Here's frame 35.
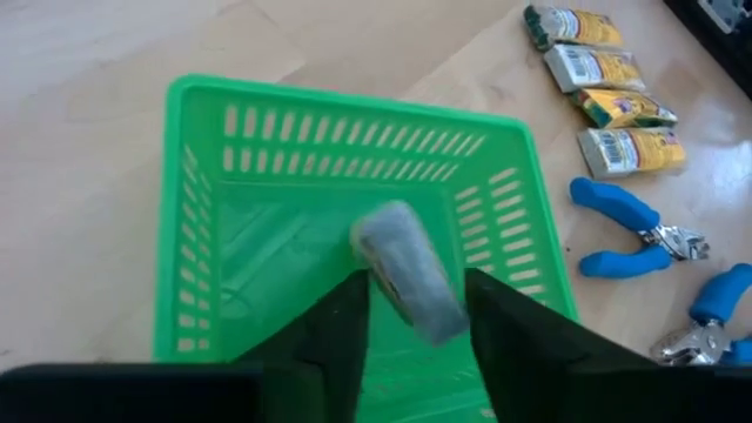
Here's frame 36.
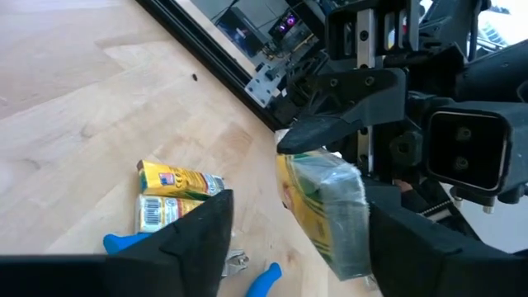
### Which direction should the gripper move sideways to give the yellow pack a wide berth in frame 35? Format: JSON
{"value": "left"}

